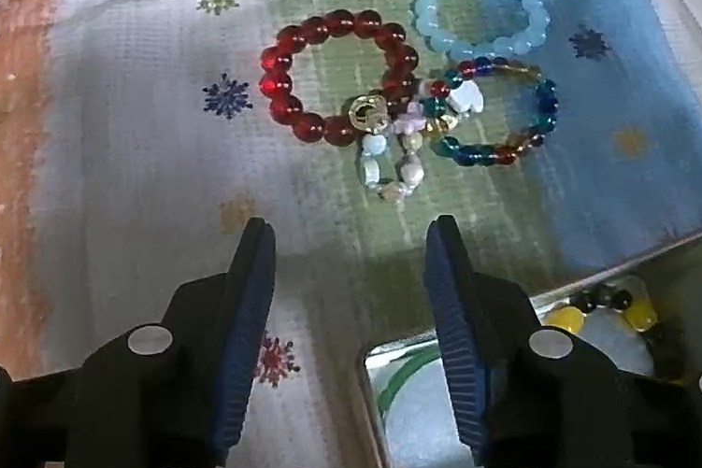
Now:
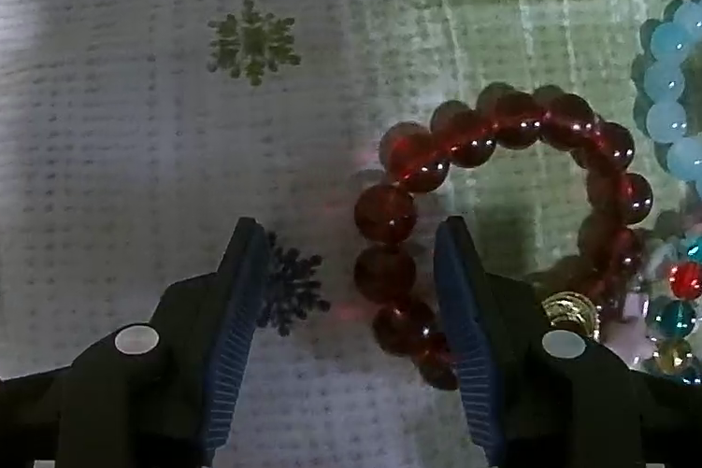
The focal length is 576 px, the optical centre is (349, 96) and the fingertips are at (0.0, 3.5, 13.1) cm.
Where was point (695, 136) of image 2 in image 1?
[447, 31]
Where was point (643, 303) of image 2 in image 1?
[419, 107]
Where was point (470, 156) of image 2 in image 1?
[319, 39]
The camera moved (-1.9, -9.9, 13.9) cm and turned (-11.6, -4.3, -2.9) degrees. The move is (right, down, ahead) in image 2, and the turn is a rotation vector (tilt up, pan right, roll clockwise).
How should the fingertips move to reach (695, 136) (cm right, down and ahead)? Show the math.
In image 1: (447, 31)
Lens distortion: significant, but it mostly cancels in the depth
With the camera's turn undone = (447, 31) rotated by (11.6, 4.3, 2.9) degrees = (504, -87)
Disparity in y = -87 - 136 = -223 px
Pixels from centre = -87 - 96 = -183 px
Depth = (focal length * move down - pixels from centre * move ahead) / disparity = (576 * (-9.9) - (-183) * 13.9) / (-223) = (-5702.4 - (-2543.7)) / (-223) = -3158.7 / (-223) = 14.2 cm
Right of the camera: about 9.8 cm
Down from the camera: about 1.1 cm
From the fingertips = (right, down, depth) - fingertips = (9.8, 1.1, 14.2) - (0.0, 3.5, 13.1) = (9.8, -2.4, 1.1) cm
Between the fingers? no
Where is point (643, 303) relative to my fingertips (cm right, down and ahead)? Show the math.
In image 1: (419, 107)
Lens distortion: too large to triangulate
Depth by eye: about 12.4 cm
Right of the camera: about 7.4 cm
Down from the camera: about 5.2 cm
From the fingertips = (right, down, depth) - fingertips = (7.4, 5.2, 12.4) - (0.0, 3.5, 13.1) = (7.4, 1.7, -0.7) cm
Between the fingers? no
